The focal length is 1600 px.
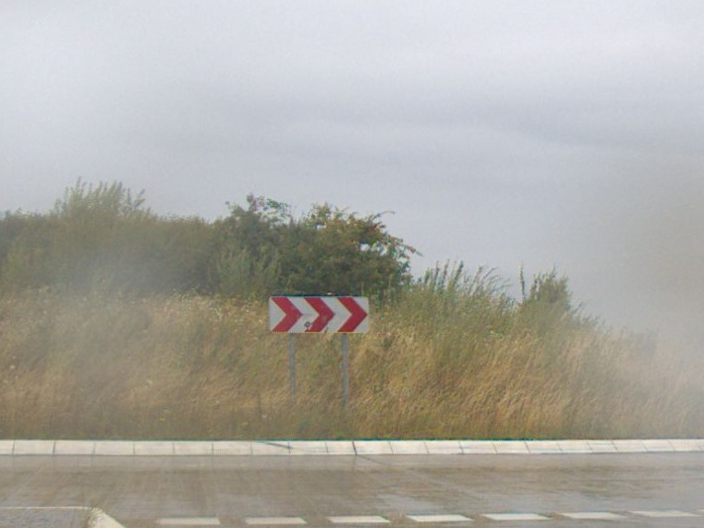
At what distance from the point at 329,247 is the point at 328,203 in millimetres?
2650

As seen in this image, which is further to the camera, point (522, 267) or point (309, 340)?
point (522, 267)

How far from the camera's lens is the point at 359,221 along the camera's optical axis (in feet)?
134

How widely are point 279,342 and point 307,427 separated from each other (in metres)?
4.27

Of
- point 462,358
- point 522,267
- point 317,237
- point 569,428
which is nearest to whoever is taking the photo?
point 569,428

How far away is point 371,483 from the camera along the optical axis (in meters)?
24.2

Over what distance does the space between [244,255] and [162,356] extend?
1175 cm

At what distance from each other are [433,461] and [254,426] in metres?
2.84

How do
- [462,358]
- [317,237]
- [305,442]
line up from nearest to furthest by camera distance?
[305,442]
[462,358]
[317,237]

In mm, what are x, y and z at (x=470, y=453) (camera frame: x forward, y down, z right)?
(21678, 2461, 1613)

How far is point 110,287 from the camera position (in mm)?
32603

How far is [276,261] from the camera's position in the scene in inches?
1503

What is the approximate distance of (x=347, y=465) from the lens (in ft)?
70.0

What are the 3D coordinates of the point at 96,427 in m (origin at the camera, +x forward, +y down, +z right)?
(22.59, 2.18, -3.57)

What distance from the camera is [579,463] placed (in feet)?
73.3

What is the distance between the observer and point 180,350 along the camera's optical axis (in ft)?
80.9

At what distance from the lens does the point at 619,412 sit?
25298 mm

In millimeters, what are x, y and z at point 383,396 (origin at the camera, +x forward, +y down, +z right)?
(23851, 1882, 471)

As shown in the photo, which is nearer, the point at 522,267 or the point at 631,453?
the point at 631,453

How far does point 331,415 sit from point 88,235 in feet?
54.5

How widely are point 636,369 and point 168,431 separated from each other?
30.4 feet

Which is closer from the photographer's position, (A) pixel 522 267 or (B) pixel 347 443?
(B) pixel 347 443

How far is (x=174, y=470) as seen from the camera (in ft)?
69.2
